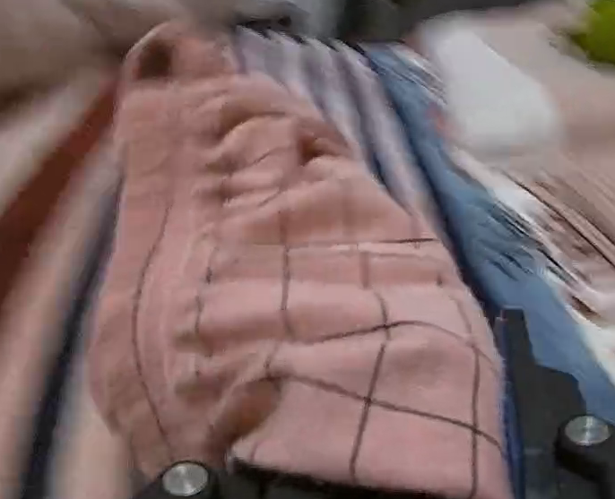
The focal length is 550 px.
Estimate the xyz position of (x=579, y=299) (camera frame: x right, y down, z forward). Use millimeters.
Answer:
(260, 54, 486)

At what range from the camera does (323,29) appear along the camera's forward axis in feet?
8.037

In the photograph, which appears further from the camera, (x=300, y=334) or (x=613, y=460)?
(x=300, y=334)

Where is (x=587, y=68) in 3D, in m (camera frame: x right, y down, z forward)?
(0.443, -0.291, 0.765)

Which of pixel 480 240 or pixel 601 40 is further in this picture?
pixel 601 40

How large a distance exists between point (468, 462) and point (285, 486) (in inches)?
1.03

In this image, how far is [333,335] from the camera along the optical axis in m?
0.089

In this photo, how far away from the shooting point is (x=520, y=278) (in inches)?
20.21

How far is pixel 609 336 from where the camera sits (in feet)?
1.453

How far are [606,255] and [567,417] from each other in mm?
557

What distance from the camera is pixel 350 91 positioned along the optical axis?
0.913 m

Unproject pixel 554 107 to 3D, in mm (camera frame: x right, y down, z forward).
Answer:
(339, -197, 690)

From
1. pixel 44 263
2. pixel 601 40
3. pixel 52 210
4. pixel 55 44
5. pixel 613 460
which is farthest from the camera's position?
pixel 601 40

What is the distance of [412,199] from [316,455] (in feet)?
1.858

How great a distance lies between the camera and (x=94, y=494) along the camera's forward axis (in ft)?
0.873

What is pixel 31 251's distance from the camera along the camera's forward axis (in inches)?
16.66

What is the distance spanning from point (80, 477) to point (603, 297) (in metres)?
0.485

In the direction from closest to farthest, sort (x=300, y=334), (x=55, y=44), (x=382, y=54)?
(x=300, y=334), (x=55, y=44), (x=382, y=54)

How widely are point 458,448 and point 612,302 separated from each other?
49.9 centimetres

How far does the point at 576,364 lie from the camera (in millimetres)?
410

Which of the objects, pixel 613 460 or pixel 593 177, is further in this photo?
pixel 593 177

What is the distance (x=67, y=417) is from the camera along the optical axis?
0.306 metres
